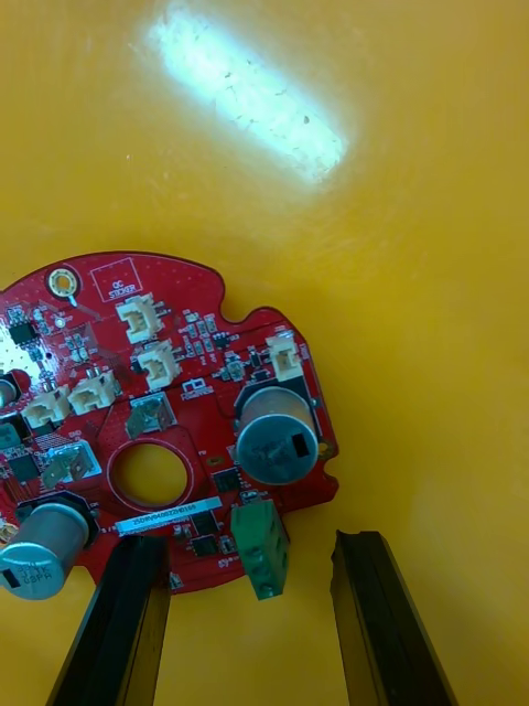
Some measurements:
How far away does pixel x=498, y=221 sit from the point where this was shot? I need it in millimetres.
100
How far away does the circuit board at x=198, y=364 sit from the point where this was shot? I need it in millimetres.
95
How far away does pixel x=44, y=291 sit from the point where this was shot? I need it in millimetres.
91
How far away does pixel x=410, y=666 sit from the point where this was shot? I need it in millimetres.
67
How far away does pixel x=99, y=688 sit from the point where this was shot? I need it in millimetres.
65
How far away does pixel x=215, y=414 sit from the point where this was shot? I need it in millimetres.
98
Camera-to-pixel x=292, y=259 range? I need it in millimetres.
104
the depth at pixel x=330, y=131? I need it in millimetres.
99
